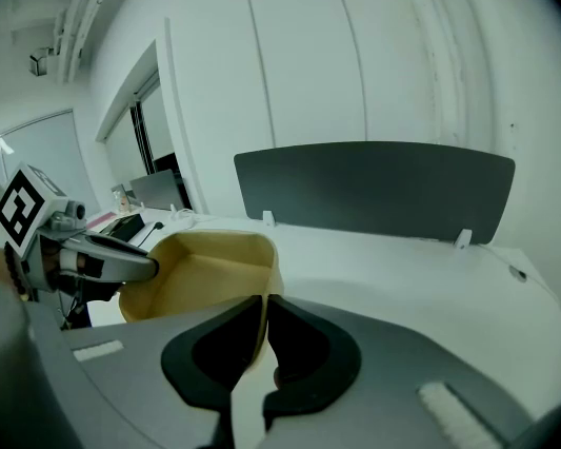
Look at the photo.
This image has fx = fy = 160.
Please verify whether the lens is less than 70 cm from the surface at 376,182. Yes
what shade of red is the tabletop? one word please white
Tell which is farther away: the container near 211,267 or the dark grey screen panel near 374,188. The dark grey screen panel
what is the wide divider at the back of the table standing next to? it's standing next to the white wall.
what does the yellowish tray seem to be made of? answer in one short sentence it looks like it's made of plastic.
